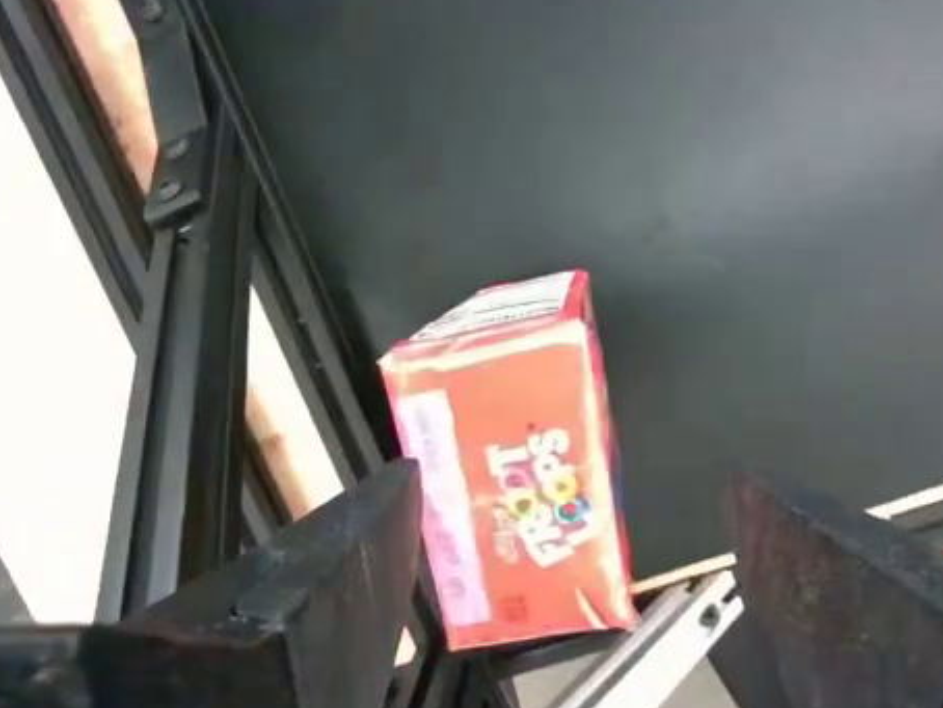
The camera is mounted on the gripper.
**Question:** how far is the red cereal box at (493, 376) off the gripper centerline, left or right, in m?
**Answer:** My estimate is 0.014m left.

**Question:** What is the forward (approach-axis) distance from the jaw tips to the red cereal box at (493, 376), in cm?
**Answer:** 2.8cm.

